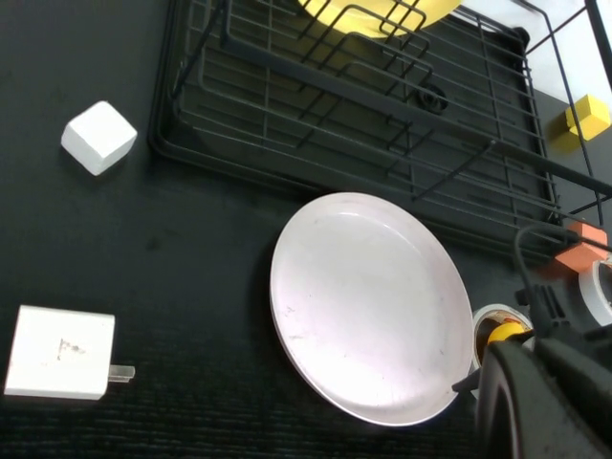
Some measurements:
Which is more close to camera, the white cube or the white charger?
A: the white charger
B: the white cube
A
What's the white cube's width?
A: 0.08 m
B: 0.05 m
B
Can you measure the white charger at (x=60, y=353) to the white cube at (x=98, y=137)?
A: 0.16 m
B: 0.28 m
A
